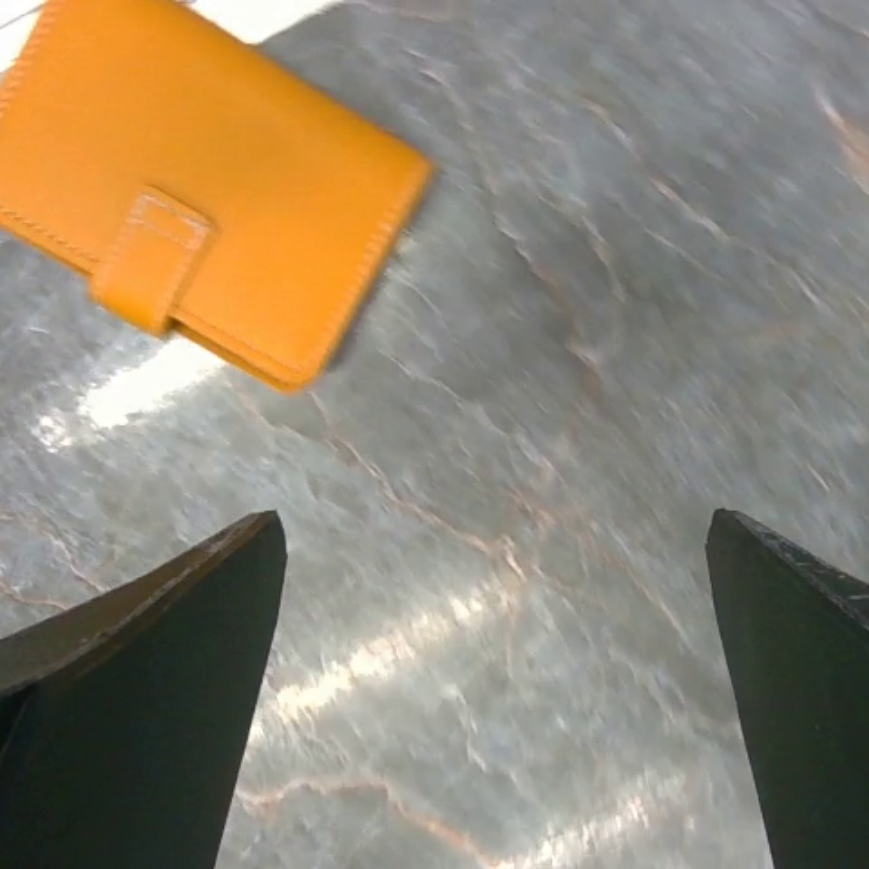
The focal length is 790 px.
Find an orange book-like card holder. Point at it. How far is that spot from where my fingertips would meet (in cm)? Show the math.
Where the fingertips would meet: pixel (494, 534), depth ≈ 14.9 cm
Orange book-like card holder: pixel (169, 163), depth ≈ 20.3 cm
Forward = object depth - fingertip depth = 20.3 - 14.9 = 5.4 cm
Right of the fingertips ≈ -8.5 cm
Down from the fingertips ≈ -9.0 cm
Distance = √(forward² + right² + down²) = √(5.4² + (-8.5)² + (-9.0)²) = 13.5 cm
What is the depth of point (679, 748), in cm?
27.1
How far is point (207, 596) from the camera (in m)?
0.109
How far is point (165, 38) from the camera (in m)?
0.200
